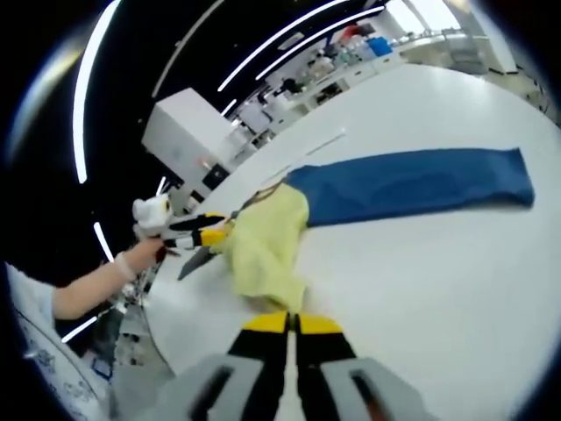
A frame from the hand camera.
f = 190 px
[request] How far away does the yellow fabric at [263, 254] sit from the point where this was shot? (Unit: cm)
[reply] 24.3
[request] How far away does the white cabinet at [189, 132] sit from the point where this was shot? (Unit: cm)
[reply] 234.1
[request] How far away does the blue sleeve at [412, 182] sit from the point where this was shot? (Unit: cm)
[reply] 16.8
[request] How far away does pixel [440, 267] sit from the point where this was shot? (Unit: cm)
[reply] 10.4
